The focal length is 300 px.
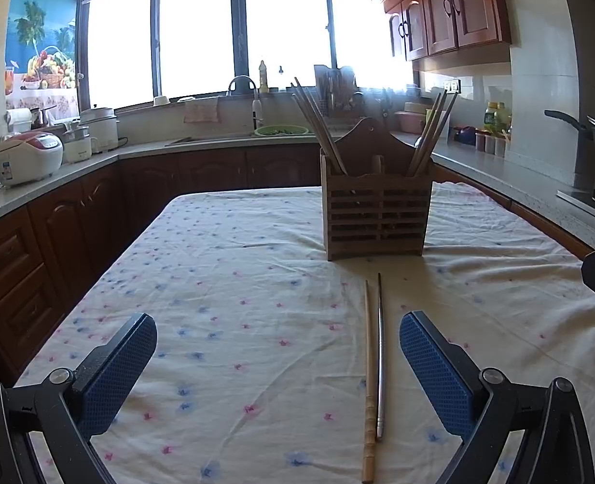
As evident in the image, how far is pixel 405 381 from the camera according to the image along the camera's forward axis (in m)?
0.211

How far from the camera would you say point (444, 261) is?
1.250ft

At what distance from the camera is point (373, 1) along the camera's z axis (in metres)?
1.480

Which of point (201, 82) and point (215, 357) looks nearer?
point (215, 357)

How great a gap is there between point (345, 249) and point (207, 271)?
183 mm

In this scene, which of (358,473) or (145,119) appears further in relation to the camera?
(145,119)

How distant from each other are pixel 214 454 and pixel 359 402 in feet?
0.363

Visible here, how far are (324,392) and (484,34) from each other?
1.275 meters

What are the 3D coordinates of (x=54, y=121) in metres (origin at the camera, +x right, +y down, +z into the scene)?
(-1.631, -0.802, 1.388)

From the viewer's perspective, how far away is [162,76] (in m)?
1.804

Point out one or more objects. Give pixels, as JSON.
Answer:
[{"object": "wide window", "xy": [242, 27]}]

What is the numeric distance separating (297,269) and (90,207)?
1204mm

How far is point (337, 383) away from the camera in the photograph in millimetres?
215

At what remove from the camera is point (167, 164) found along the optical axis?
1379mm

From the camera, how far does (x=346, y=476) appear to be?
0.141m

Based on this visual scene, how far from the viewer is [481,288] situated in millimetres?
318

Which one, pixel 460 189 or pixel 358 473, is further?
pixel 460 189

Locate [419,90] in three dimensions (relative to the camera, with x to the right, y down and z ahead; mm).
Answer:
(916, -1091, 1852)
